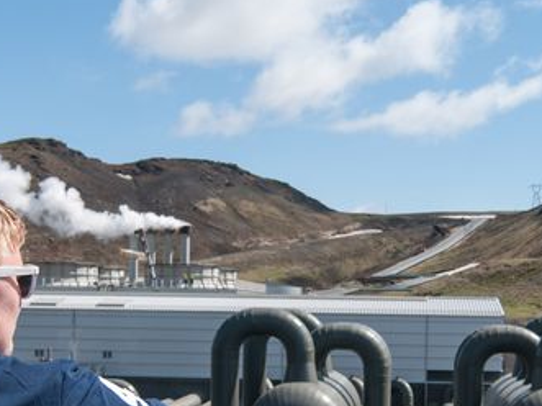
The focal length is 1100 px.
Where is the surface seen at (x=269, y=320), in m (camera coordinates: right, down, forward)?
(-0.02, 1.16, 10.88)

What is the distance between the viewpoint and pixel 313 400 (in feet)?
32.2

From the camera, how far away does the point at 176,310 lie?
28356 mm

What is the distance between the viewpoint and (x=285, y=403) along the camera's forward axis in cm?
981

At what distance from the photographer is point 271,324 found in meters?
10.9

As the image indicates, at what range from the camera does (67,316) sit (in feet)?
96.1

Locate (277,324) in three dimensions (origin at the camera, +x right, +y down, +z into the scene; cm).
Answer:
(6, 120, 1079)

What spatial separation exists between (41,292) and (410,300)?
11954 mm

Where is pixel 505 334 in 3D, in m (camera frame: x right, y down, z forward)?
(2.50, 1.41, 11.54)

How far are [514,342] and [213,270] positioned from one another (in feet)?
118

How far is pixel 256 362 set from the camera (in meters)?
12.2

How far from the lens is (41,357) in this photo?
27.6 m

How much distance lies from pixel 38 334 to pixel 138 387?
315 centimetres

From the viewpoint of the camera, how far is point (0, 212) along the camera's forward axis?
6.73 ft

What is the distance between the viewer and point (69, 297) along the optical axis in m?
31.8

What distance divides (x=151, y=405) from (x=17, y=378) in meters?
0.27
